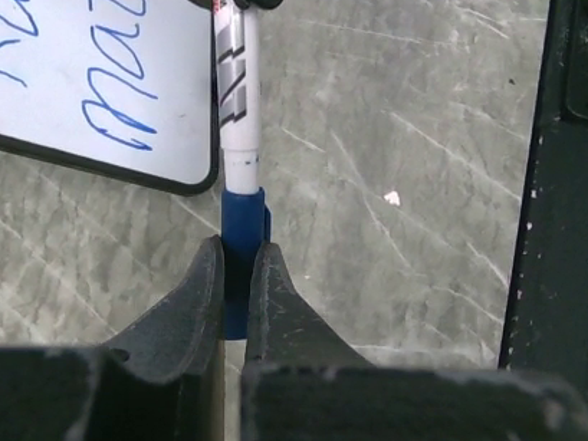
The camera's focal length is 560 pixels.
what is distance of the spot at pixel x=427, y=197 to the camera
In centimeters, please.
About 33.1 centimeters
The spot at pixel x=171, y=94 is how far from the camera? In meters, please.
About 0.304 meters
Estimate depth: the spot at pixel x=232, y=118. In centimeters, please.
About 13.2 centimeters
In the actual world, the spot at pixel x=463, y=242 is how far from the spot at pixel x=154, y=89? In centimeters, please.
About 19.1 centimeters
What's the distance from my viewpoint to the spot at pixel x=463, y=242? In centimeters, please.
About 32.2 centimeters
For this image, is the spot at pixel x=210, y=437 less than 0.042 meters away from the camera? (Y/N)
N
